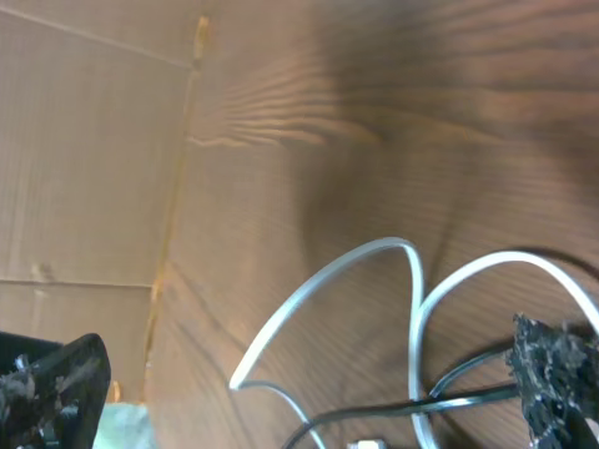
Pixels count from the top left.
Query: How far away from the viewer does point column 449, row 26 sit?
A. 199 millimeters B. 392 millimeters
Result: A
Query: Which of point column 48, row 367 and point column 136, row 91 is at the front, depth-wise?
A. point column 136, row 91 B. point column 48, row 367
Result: B
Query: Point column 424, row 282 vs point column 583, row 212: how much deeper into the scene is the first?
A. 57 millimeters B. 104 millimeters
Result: A
